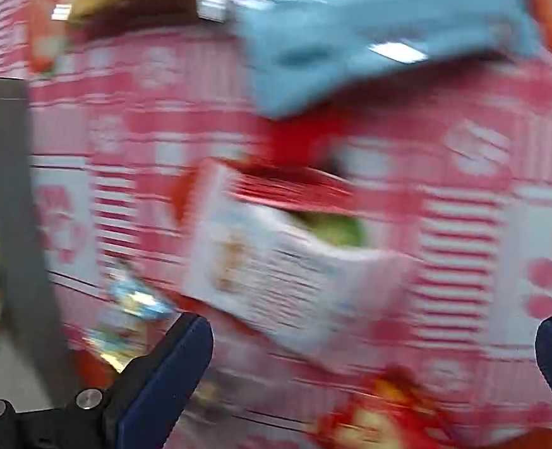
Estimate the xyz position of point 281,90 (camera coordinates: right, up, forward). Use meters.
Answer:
(0.001, 0.044, 0.123)

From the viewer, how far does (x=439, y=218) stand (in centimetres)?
13.1

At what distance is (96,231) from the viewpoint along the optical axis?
0.586 feet

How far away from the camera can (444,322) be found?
0.459ft

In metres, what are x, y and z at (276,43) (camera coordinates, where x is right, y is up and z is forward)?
(-0.002, 0.058, 0.117)

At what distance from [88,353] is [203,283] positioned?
106 mm

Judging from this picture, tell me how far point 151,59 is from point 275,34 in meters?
0.063

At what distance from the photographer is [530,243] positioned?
123 mm

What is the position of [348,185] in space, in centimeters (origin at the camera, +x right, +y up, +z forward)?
(2.6, 1.4, 13.8)

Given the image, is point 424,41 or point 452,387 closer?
point 424,41

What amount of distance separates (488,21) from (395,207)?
74 millimetres

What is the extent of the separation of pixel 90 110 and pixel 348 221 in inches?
5.08

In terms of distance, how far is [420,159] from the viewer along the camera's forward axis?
128 millimetres

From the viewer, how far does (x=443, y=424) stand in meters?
0.150

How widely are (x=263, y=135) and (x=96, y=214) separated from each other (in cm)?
9.4

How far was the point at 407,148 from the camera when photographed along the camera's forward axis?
0.421 feet

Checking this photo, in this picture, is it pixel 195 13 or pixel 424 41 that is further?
pixel 195 13

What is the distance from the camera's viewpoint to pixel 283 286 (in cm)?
15.4

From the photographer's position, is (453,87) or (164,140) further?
(164,140)

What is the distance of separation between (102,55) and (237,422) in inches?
7.40

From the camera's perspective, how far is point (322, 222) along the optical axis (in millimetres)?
144
